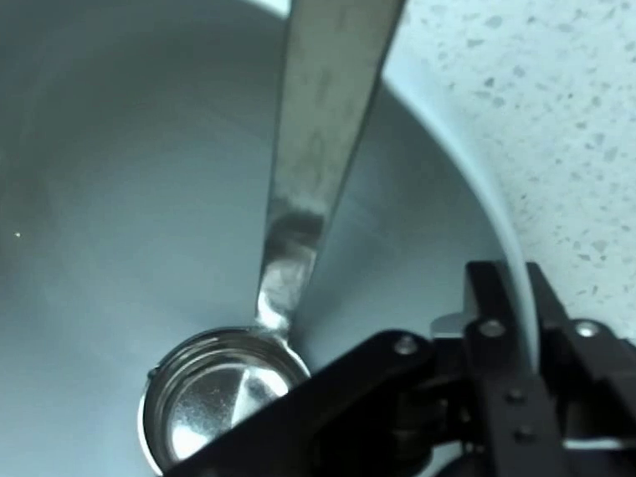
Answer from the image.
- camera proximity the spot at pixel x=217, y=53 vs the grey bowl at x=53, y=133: The spot at pixel x=217, y=53
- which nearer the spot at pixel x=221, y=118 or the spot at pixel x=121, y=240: The spot at pixel x=221, y=118
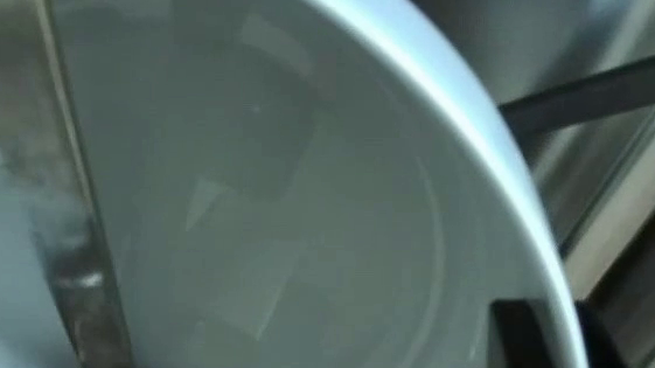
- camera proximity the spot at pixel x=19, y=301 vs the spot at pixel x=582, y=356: The spot at pixel x=582, y=356
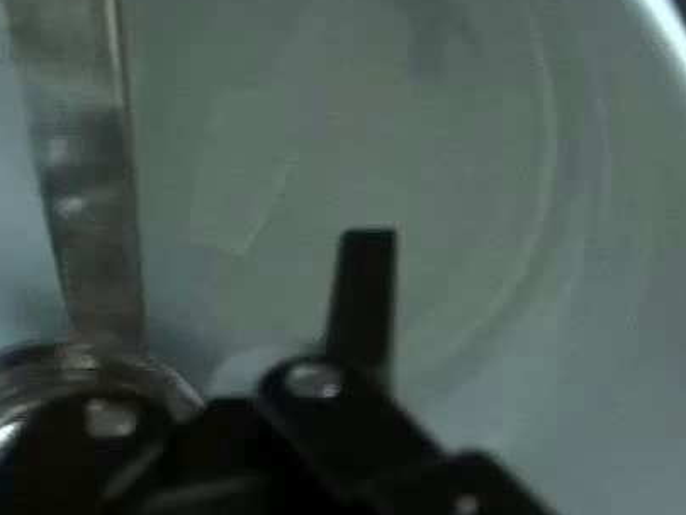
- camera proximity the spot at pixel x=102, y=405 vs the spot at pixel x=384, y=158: The spot at pixel x=102, y=405
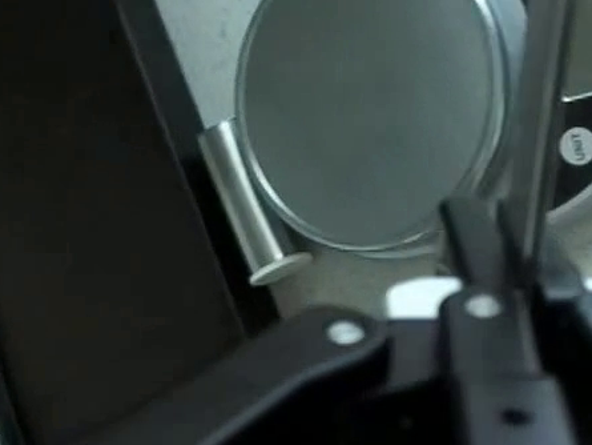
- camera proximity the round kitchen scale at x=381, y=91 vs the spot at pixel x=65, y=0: The round kitchen scale at x=381, y=91
